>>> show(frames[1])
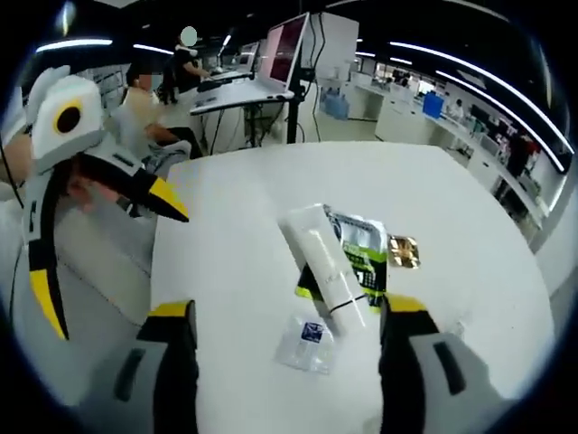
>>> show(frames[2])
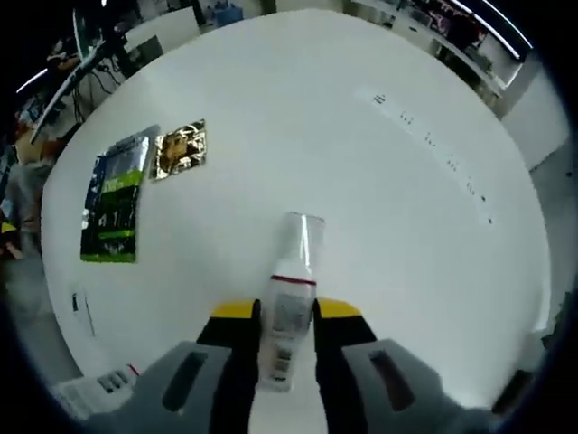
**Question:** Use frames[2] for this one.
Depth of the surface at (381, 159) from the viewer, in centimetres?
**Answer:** ~15.9cm

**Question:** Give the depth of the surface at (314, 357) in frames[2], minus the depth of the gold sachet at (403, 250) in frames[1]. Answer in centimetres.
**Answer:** -14.8cm

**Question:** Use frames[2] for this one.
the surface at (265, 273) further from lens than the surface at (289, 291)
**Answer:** yes

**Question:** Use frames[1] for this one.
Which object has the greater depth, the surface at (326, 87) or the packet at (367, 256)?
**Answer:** the surface at (326, 87)

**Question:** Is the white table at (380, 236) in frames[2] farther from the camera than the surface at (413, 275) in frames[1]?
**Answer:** no

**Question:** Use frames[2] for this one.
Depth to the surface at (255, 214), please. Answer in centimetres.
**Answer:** ~14.1cm

